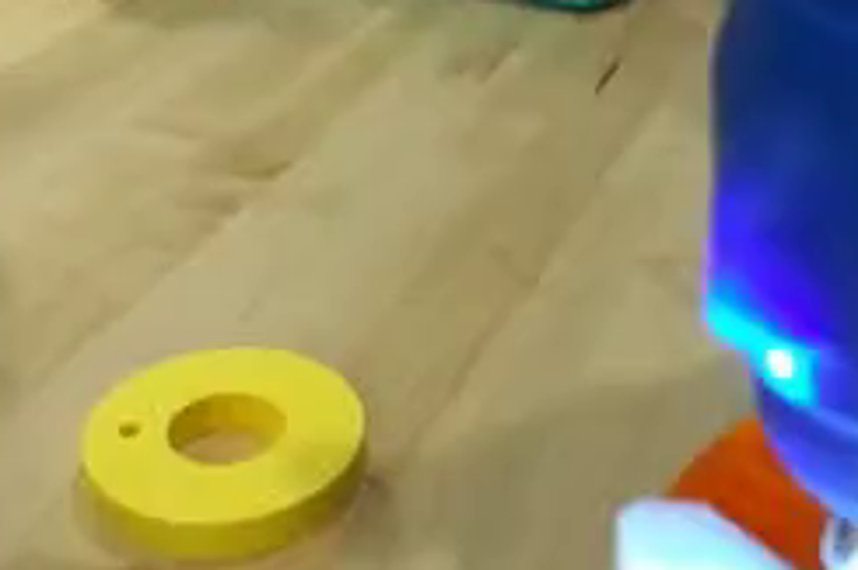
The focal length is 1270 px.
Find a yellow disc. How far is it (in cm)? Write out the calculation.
Position in the image: (222, 452)
Endpoints: (82, 454), (362, 454)
Span in the image = 362 - 82 = 280 px
Physical span: about 8.7 cm
Depth = focal length * physical span / span in the image = 1270 * 8.7 / 280 = 39.5 cm
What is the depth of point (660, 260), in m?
0.540
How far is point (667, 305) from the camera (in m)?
0.513
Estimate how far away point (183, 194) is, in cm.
56.7
